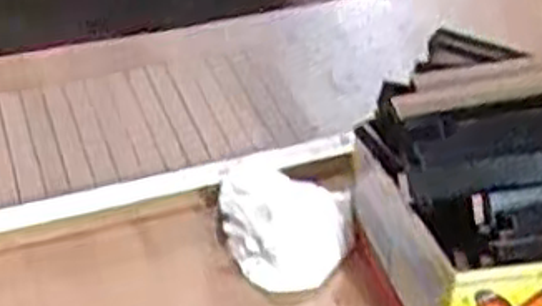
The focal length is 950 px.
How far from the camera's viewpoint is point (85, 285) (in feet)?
2.417

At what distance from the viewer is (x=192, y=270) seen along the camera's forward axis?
74.5 centimetres

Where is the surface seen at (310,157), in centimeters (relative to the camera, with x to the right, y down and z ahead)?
(3.4, 0.4, 82.6)

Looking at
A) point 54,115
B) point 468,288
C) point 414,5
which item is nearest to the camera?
point 468,288

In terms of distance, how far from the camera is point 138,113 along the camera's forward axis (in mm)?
1008

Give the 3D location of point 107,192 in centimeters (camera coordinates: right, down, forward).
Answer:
(-13.4, 3.2, 79.1)

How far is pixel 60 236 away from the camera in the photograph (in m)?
0.767

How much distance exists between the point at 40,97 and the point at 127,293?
314mm

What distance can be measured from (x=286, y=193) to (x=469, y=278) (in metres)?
0.238

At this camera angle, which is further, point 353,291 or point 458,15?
point 458,15

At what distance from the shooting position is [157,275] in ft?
2.428

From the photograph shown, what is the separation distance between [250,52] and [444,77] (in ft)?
1.009

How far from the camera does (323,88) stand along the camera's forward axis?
1.024 meters

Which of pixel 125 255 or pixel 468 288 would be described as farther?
pixel 125 255

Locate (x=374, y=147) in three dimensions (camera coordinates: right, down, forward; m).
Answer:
(0.076, -0.004, 0.698)

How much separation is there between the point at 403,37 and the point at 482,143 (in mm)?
458

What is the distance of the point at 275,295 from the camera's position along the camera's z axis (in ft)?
2.403

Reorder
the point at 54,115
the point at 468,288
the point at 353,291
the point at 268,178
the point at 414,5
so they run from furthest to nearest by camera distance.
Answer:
the point at 414,5 > the point at 54,115 > the point at 268,178 > the point at 353,291 > the point at 468,288

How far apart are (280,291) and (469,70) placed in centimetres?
22.3

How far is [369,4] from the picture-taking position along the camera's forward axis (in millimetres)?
1086

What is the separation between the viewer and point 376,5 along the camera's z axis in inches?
42.81

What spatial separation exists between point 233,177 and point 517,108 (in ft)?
0.843

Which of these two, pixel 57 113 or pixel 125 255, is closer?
pixel 125 255
